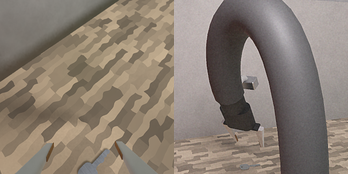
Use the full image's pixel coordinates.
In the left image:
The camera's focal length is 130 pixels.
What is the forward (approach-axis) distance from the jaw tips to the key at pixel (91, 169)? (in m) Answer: 0.027 m
